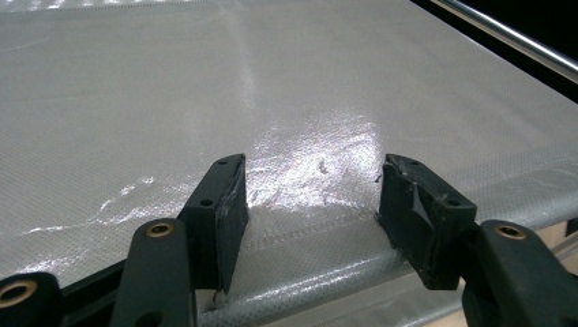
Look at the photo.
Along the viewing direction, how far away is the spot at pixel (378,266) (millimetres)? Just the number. 103
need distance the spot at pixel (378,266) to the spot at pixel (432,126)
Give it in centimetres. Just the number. 13.3
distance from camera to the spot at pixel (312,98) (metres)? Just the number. 0.219
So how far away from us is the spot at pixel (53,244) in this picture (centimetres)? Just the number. 12.0
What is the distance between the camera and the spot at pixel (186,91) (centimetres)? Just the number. 22.3
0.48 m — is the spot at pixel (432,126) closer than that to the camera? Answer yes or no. Yes.
